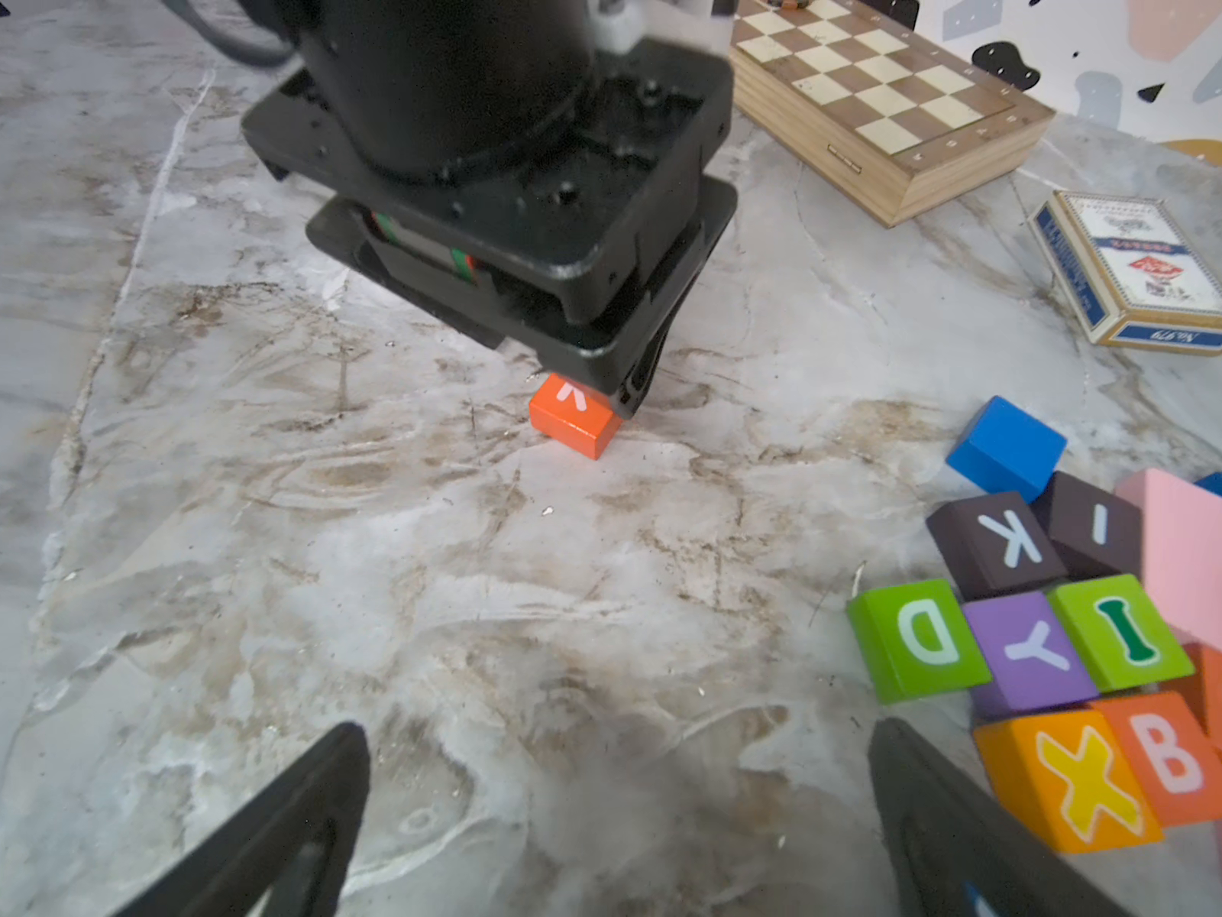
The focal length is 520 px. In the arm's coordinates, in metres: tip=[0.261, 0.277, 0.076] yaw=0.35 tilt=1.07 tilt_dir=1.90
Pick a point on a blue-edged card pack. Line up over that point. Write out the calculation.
Blue-edged card pack: at (1145, 270)
Spot straight below the gripper: (616, 780)
Error right in the picture ≈ 0.249 m
Error up in the picture ≈ 0.194 m
Picture right, in the arm's axes = (cos(yaw), sin(yaw)) = (cos(0.35), sin(0.35)) = (0.939, 0.343)
Picture up, in the arm's axes = (-sin(yaw), cos(yaw)) = (-0.343, 0.939)
Move = error right × picture right + error up × picture up = 0.249 × (0.939, 0.343) + 0.194 × (-0.343, 0.939) = (0.167, 0.268) m
New position = tip + move = (0.261, 0.277) + (0.167, 0.268) = (0.428, 0.545) m
Length of the move = √(0.167² + 0.268²) = 0.316 m
Lined up already (within 0.02 m)? 0.316 ≥ 0.02, so no
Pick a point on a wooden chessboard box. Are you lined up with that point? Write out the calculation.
Wooden chessboard box: at (889, 111)
Spot straight below the gripper: (616, 780)
Error right in the picture ≈ 0.148 m
Error up in the picture ≈ 0.296 m
Picture right, in the arm's axes = (cos(yaw), sin(yaw)) = (cos(0.35), sin(0.35)) = (0.939, 0.343)
Picture up, in the arm's axes = (-sin(yaw), cos(yaw)) = (-0.343, 0.939)
Move = error right × picture right + error up × picture up = 0.148 × (0.939, 0.343) + 0.296 × (-0.343, 0.939) = (0.037, 0.329) m
New position = tip + move = (0.261, 0.277) + (0.037, 0.329) = (0.298, 0.606) m
Length of the move = √(0.037² + 0.329²) = 0.331 m
Lined up (within 0.02 m)? 0.331 ≥ 0.02, so no
